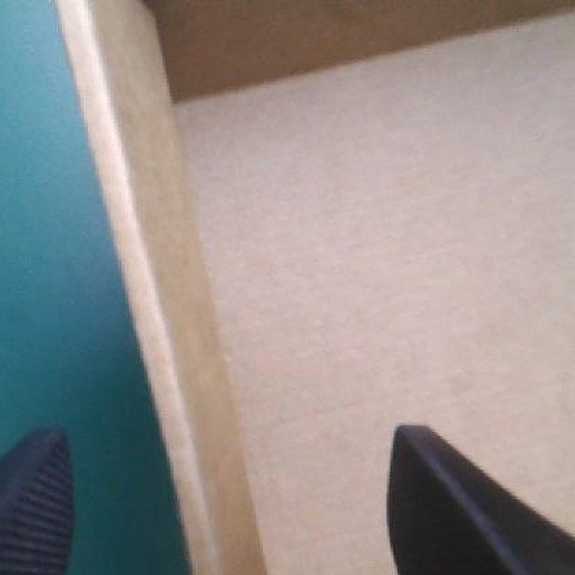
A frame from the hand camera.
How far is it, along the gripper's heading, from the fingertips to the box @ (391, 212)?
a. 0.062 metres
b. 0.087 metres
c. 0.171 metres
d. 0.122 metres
b
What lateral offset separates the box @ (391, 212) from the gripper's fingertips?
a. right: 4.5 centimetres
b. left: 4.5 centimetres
a
